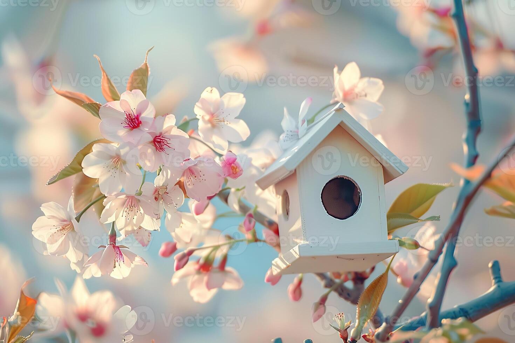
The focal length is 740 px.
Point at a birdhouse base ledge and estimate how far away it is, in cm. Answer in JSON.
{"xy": [334, 257], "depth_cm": 40.4}
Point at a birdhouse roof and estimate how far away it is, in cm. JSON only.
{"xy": [317, 138], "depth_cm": 41.5}
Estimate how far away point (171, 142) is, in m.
0.382
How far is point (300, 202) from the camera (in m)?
0.413
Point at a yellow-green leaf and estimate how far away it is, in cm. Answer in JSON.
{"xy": [417, 199], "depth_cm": 43.2}
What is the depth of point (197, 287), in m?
0.457
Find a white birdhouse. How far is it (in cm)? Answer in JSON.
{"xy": [332, 197], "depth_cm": 42.7}
